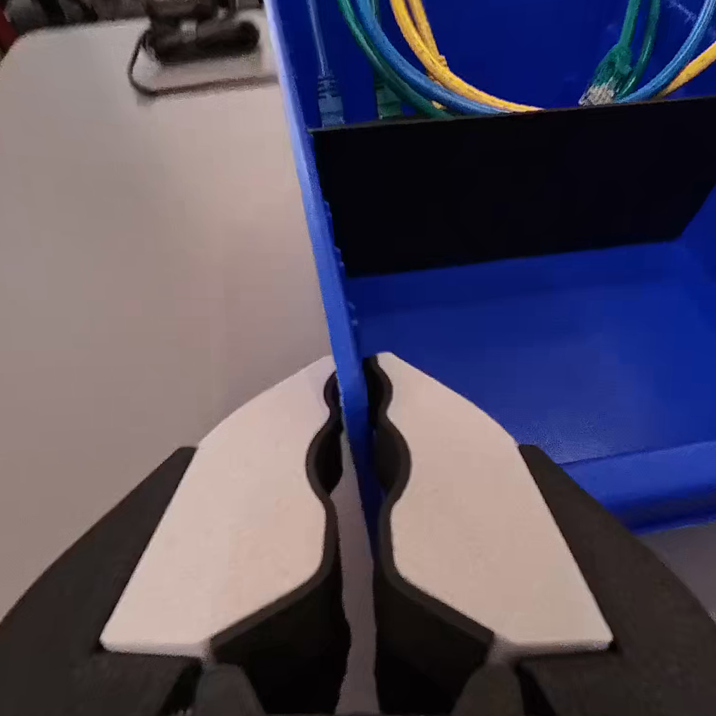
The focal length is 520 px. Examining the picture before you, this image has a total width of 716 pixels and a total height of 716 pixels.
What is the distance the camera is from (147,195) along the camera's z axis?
37.0 cm

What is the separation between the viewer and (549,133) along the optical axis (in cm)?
20.8

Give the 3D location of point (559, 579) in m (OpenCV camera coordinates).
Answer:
(0.027, 0.030, 0.068)

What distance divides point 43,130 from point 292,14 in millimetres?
275

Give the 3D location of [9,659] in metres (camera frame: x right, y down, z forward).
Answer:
(-0.041, 0.036, 0.059)

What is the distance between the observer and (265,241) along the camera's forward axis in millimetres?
328

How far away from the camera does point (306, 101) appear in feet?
0.94

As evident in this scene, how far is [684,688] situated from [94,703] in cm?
6.6

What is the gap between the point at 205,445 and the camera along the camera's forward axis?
0.308ft

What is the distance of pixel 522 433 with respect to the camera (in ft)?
0.67

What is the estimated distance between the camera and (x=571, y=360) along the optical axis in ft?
0.74

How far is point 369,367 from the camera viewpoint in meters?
0.12

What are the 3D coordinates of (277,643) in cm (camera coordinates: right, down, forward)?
(-1.1, 3.8, 6.5)

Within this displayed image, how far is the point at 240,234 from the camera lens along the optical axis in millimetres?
334
